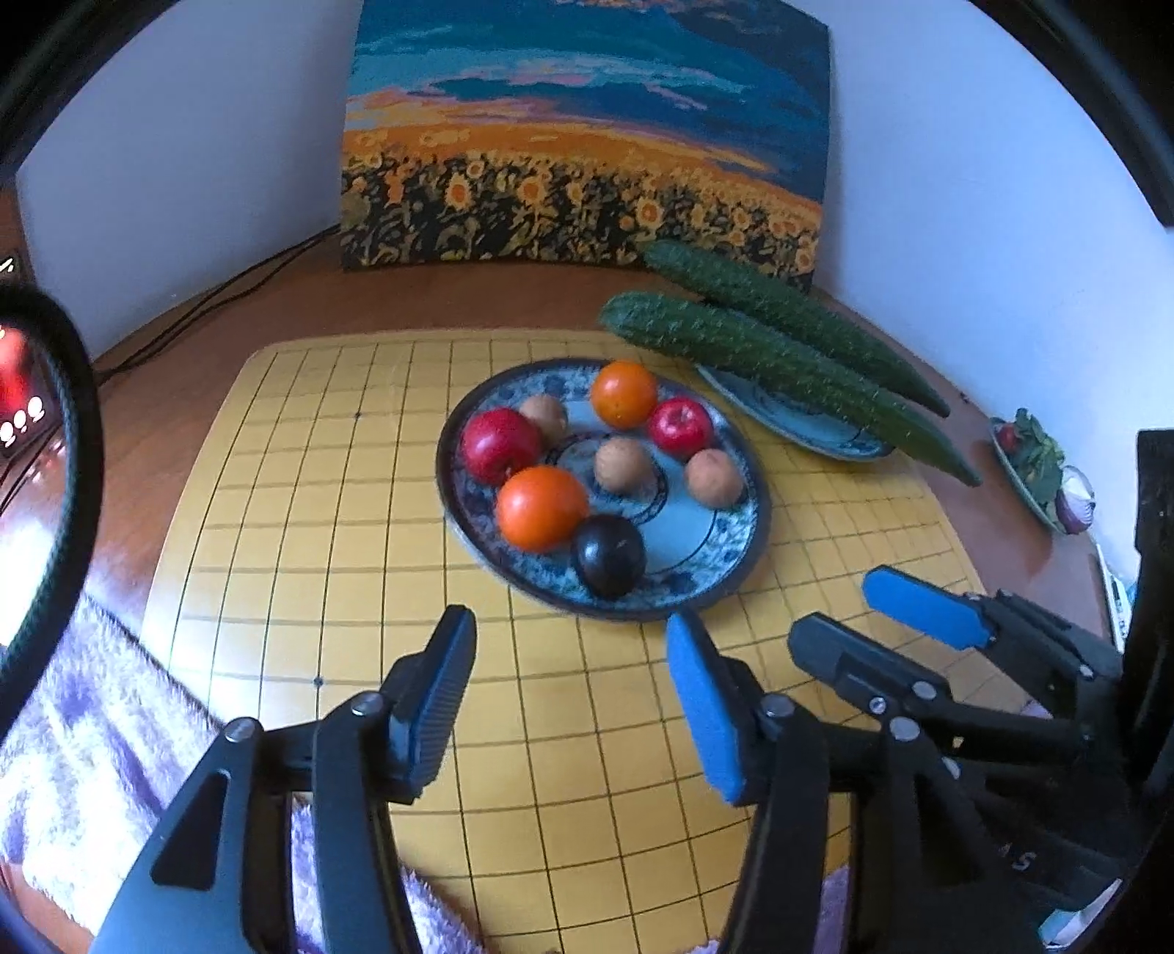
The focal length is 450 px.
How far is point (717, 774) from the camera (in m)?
0.069
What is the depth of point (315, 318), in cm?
26.9
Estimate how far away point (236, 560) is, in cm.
15.0
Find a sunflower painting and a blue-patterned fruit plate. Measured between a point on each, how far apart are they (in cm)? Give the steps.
Sunflower painting: at (544, 130), depth ≈ 28.8 cm
Blue-patterned fruit plate: at (703, 551), depth ≈ 18.2 cm
Offset in the image plane ≈ 34.5 cm
Depth offset = 28.8 - 18.2 = 10.6 cm
Total distance = sqrt(offset in the image plane^2 + depth offset^2) = sqrt(34.5^2 + 10.6^2) = 36.1 cm
